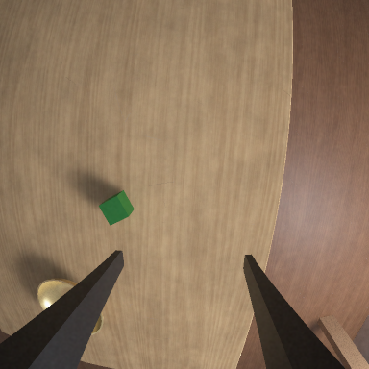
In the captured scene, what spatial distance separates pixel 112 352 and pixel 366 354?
1.985 meters

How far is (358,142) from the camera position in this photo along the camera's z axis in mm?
959

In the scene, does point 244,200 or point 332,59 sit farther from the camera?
point 332,59

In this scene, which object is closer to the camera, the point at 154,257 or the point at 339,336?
the point at 154,257

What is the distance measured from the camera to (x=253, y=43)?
0.275 m

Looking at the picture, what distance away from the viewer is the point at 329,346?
128.7 centimetres

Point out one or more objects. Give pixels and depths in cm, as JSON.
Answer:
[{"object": "cube", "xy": [116, 207], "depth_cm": 29.8}]

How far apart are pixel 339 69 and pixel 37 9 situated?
1.243 m

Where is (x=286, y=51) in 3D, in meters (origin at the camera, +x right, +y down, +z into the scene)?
(0.144, -0.195, 0.275)

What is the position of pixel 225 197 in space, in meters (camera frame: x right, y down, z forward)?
(0.058, 0.018, 0.323)

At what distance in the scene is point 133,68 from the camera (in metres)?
0.288

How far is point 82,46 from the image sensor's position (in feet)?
0.922

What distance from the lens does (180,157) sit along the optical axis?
1.026ft

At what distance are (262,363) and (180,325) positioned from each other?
155.3 cm

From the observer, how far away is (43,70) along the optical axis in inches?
11.37

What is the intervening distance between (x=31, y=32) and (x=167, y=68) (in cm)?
26.0

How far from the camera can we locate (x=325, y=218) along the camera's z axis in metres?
1.051
